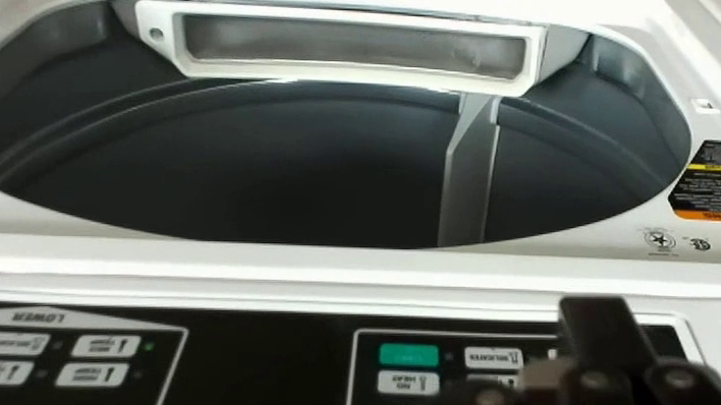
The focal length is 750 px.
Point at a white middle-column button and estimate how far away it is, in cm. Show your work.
Position in the image: (494, 357)
Edge pixels: (464, 357), (522, 359)
Span in the image = √((522 − 464)² + (359 − 357)²) = 58 px
Real span ≈ 2.4 cm
Depth = focal length × real span / span in the image = 750 × 2.4 / 58 = 31.0 cm
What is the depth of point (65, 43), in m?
0.686
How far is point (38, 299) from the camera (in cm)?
30.9
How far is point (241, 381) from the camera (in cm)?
28.3
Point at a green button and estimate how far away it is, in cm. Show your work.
Position in the image: (408, 354)
Edge pixels: (379, 354), (439, 356)
Span in the image = √((439 − 379)² + (356 − 354)²) = 60 px
Real span ≈ 2.4 cm
Depth = focal length × real span / span in the image = 750 × 2.4 / 60 = 30.0 cm
